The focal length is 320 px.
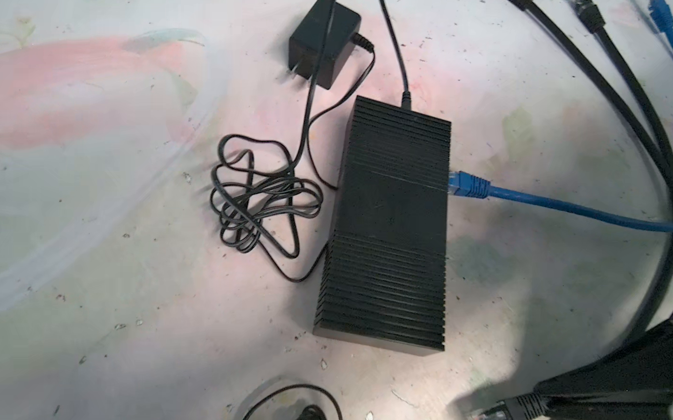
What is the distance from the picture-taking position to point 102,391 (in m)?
0.150

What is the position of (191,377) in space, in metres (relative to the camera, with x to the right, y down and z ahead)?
(-0.076, 0.082, 0.158)

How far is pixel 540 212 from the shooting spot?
239 mm

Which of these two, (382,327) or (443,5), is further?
(443,5)

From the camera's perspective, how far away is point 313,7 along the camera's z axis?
250mm

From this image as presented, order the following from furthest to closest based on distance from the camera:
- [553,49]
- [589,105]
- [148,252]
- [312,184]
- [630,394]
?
[553,49] > [589,105] > [312,184] > [148,252] > [630,394]

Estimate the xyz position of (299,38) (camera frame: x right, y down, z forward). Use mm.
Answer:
(-26, -107, 236)

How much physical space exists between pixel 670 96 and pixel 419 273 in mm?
334

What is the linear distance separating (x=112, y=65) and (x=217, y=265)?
0.156 m

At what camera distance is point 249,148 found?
0.724 ft

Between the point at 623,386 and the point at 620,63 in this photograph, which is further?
the point at 620,63

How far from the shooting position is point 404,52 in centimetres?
28.6

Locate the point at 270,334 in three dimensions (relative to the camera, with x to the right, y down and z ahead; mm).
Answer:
(-37, 66, 173)

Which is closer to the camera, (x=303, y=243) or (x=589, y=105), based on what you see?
(x=303, y=243)

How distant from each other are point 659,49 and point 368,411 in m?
0.439

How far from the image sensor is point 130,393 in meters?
0.151

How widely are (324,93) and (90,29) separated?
16.8 centimetres

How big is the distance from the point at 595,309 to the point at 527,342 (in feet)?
0.199

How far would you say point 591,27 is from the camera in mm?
338

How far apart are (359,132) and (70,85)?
0.627ft

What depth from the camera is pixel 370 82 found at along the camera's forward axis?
0.265 metres

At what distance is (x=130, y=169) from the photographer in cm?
20.3

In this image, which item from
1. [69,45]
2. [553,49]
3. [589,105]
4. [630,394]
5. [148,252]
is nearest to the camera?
[630,394]
